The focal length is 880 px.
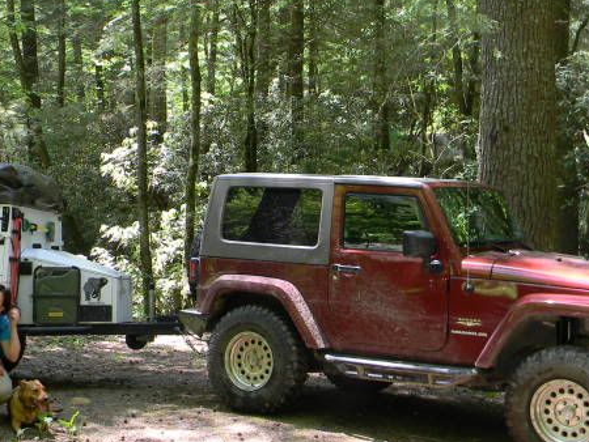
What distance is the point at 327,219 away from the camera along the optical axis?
7821mm

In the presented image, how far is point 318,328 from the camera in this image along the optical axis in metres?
7.70

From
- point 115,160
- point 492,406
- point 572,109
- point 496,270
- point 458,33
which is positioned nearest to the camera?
point 496,270

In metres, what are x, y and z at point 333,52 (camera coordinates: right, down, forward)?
(0.77, -3.37, 17.61)

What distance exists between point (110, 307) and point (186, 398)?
124cm

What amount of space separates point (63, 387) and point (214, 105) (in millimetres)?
10148

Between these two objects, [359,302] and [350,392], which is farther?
[350,392]

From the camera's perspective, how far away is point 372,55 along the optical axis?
1558 centimetres

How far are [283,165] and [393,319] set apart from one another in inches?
384

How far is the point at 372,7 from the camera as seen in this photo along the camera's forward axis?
638 inches

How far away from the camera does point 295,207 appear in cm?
802

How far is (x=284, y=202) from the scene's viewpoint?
8.09m

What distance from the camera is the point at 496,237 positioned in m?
7.78

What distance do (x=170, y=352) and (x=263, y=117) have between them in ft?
22.2

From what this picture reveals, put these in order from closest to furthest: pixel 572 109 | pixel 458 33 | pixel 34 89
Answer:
pixel 458 33
pixel 572 109
pixel 34 89

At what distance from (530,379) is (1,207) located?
17.7 feet

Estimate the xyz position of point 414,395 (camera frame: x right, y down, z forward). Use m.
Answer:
(1.21, 1.76, 9.15)

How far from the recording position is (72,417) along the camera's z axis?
7067 mm

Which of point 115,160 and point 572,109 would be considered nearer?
point 572,109

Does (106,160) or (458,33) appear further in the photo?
(106,160)

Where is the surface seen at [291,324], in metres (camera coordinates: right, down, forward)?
(-0.03, 0.92, 7.92)

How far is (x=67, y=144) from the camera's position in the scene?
71.9 ft

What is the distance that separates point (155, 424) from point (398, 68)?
333 inches
